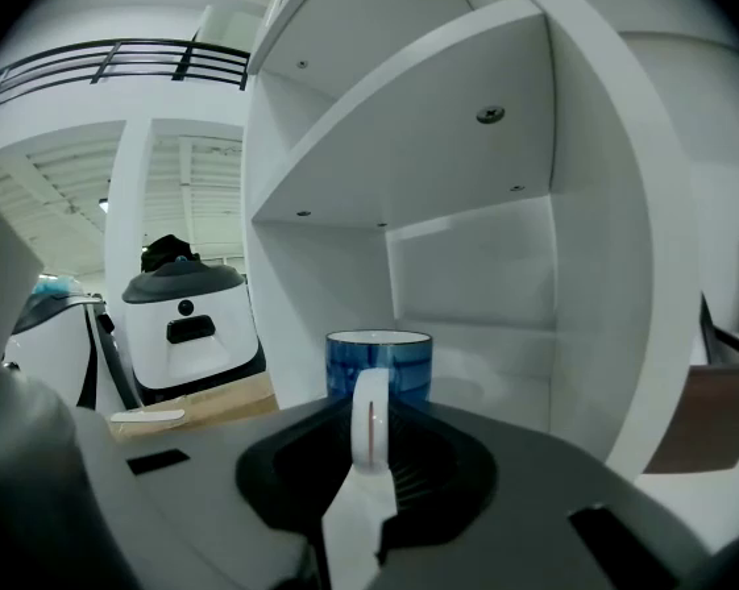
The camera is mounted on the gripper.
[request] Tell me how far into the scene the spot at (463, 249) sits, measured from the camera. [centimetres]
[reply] ~27.6 cm
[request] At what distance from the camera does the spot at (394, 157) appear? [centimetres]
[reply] ~11.8 cm
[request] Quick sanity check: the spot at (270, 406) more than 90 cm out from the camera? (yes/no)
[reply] no
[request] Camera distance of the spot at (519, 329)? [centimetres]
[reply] ~22.8 cm
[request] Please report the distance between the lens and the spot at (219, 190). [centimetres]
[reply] ~230.3 cm
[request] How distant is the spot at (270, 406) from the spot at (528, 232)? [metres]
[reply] ~0.609 m
